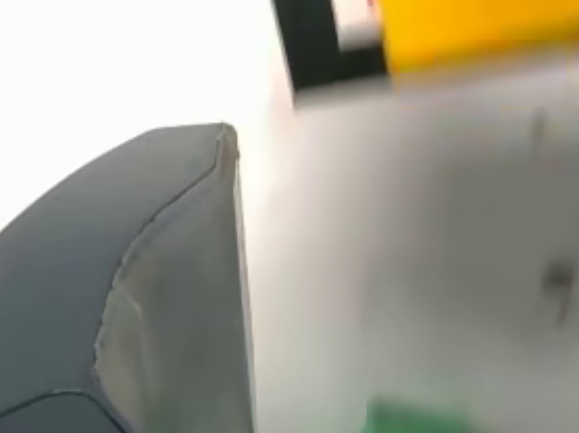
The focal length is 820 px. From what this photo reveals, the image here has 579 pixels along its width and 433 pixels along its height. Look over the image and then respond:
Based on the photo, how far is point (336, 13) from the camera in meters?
0.25

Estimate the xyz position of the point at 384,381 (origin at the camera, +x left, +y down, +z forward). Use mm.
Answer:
(-35, 63, 312)

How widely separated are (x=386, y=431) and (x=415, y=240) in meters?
0.09

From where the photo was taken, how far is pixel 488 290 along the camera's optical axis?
0.944ft

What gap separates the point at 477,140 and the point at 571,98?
0.098 feet

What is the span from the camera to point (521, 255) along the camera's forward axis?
279 mm

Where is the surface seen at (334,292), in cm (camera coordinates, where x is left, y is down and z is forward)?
(-1.6, 2.7, 29.5)

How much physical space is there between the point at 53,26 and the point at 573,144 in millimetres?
169

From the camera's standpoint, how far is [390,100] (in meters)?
0.26

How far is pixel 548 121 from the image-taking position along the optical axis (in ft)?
0.84

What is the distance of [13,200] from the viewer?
0.29 m

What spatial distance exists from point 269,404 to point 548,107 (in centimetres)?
15.5

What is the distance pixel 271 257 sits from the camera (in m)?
0.29

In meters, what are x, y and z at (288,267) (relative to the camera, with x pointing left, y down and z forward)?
(0.001, 0.018, 0.292)

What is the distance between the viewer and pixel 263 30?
0.825ft

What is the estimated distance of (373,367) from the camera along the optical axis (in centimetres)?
31.0

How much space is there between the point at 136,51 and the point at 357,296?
11.6 centimetres
